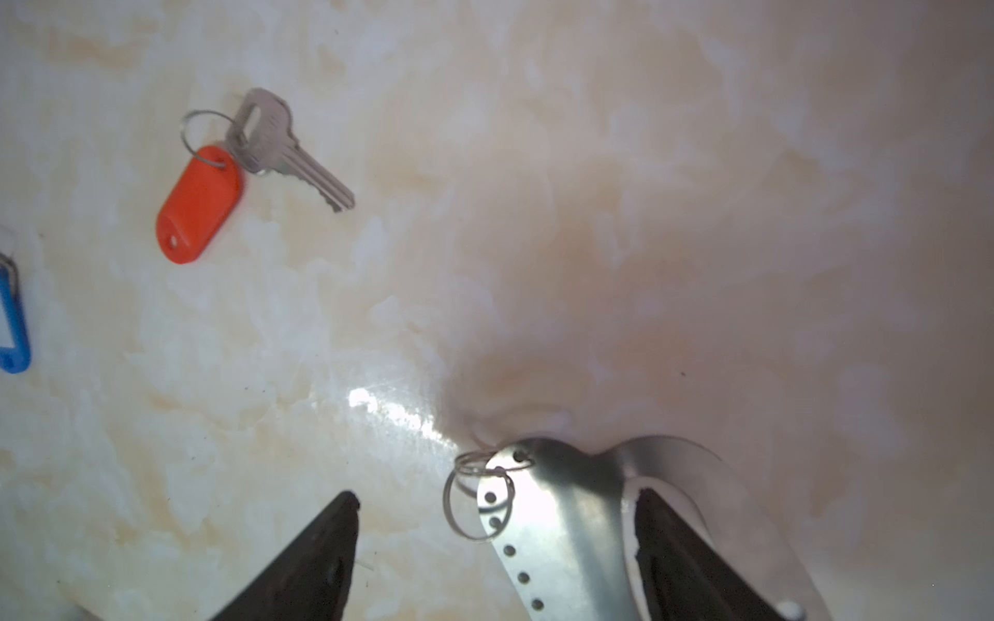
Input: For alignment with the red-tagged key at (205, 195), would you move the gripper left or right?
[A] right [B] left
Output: [B]
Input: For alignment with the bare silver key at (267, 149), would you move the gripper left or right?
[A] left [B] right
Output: [A]
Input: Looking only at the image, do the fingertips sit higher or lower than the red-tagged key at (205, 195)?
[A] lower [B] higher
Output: [A]
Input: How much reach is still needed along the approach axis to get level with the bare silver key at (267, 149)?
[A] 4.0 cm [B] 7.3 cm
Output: [B]
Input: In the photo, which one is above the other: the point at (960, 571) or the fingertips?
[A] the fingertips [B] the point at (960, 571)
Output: [A]
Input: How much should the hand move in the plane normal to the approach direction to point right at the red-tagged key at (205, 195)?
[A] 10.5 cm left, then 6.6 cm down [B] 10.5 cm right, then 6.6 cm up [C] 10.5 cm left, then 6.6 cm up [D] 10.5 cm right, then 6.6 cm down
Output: [C]
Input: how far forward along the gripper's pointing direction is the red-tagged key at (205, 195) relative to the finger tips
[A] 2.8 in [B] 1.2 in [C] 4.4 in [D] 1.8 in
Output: [A]
